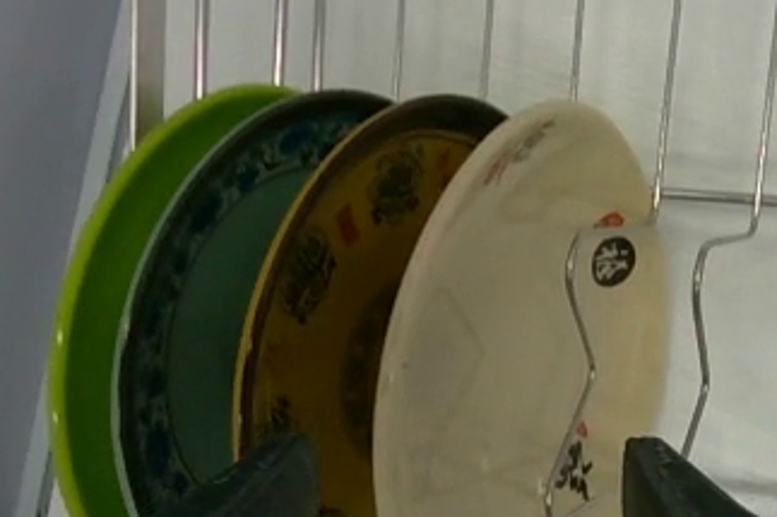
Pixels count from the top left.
If the end effector travels 3.1 centimetres straight along where it's pointed, does it stop short of the green plate at (210, 251)? Write 1 for yes and 0 for no.
=> 1
Say how far the tool tip is from the pale plate at (482, 373). Write numbers in words.
=> Seven centimetres.
am i left of the green plate at (210, 251)
Write 1 for yes and 0 for no.
=> 0
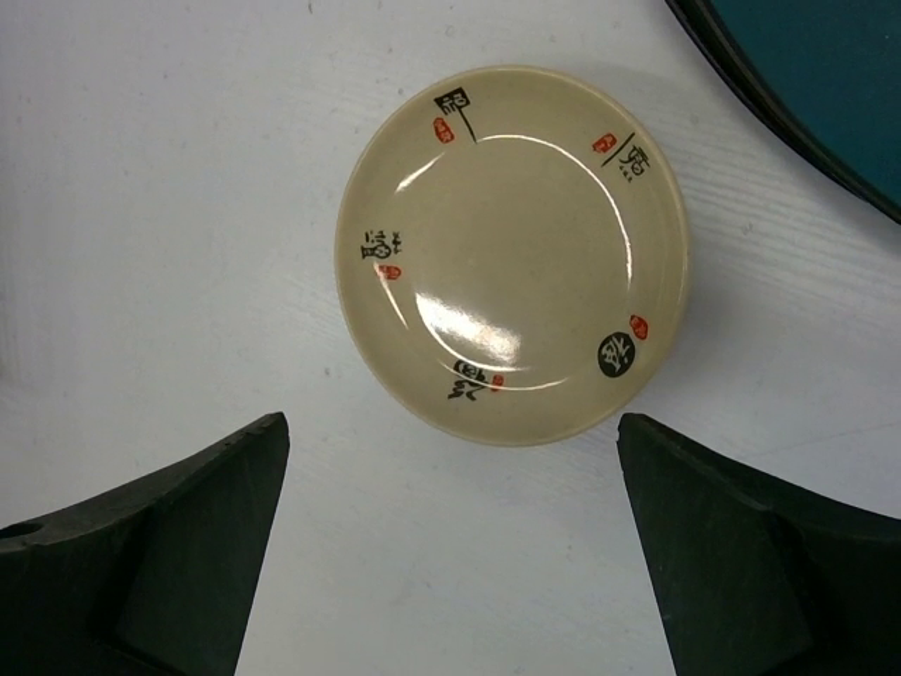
If the end effector travels 6 centimetres straight along where it's pointed, does it stop short of the cream plate at (511, 242)? Write 1 for yes and 0 for no.
=> 1
am i left of the cream plate at (511, 242)
Write 1 for yes and 0 for no.
=> 1
